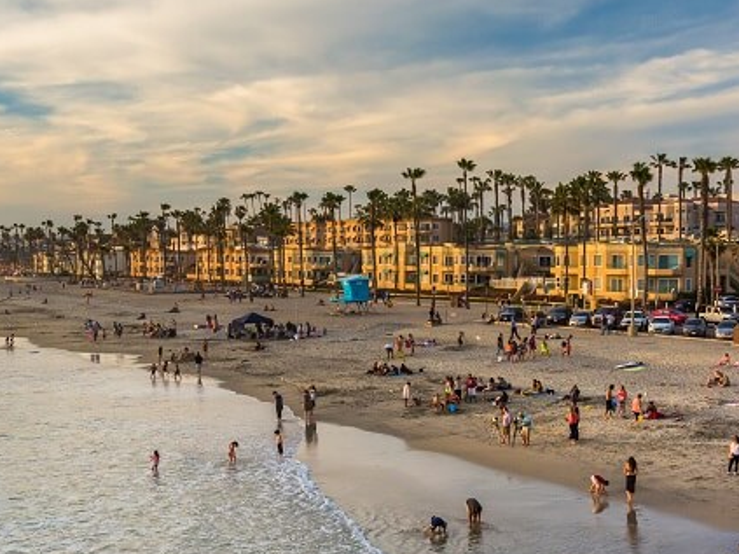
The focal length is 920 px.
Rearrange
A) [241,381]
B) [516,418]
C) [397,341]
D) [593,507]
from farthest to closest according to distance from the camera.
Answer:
[397,341] > [241,381] > [516,418] > [593,507]

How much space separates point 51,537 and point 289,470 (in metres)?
8.83

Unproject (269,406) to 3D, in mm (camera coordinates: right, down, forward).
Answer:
(-4655, 6043, 42918)

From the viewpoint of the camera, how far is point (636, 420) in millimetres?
34877

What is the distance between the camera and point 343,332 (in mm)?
72873

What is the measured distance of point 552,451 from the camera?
3114cm

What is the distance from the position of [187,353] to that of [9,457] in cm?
2982

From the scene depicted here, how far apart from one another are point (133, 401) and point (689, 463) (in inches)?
1058

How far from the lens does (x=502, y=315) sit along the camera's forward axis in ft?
260

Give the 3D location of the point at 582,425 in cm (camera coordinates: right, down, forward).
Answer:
(792, 555, 3469)

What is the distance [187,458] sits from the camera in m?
31.6

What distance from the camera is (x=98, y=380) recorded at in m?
52.5

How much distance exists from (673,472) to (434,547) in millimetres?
9408

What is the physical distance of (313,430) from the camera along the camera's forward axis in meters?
35.6

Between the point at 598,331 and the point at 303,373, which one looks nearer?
the point at 303,373

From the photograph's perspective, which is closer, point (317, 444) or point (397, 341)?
point (317, 444)

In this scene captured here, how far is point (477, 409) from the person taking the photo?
39157 mm

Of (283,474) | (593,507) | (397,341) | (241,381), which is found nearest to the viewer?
(593,507)

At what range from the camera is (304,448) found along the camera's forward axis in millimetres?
33452

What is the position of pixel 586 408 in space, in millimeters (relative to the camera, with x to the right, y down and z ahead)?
(8786, 5344, 37843)

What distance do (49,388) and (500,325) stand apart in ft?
123

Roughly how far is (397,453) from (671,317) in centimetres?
4036
